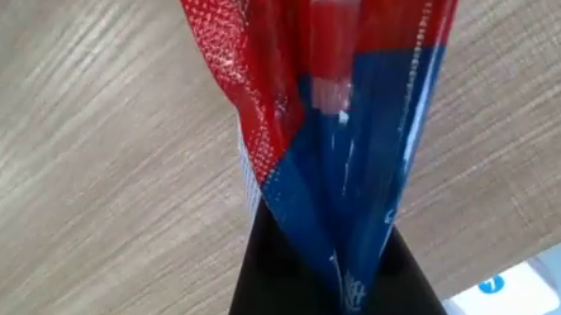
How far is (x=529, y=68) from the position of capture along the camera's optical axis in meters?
0.185

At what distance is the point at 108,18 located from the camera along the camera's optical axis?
7.68 inches

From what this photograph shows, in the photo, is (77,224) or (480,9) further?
(77,224)

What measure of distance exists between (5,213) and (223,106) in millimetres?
153

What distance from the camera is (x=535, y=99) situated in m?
0.189

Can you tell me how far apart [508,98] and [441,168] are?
0.043 metres

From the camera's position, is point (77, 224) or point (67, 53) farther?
point (77, 224)

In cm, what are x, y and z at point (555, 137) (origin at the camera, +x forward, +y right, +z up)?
(19.4, 12.7, 0.9)

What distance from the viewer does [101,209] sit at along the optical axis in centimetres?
23.5

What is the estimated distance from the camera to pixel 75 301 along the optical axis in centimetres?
26.4

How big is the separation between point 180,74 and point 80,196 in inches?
3.79

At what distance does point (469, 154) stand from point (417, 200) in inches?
1.31

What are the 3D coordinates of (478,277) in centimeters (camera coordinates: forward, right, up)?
(22.6, 10.8, -6.6)

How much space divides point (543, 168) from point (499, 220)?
1.29 inches

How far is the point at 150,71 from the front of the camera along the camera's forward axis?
202 mm

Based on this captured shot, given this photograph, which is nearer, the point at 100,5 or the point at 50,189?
the point at 100,5

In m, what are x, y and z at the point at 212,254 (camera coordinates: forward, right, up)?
(0.238, -0.040, -0.057)

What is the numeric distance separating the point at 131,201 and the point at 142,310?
0.261 ft

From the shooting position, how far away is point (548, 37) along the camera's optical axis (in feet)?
0.589

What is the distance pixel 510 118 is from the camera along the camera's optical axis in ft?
0.635

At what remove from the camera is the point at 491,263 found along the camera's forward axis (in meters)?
0.222
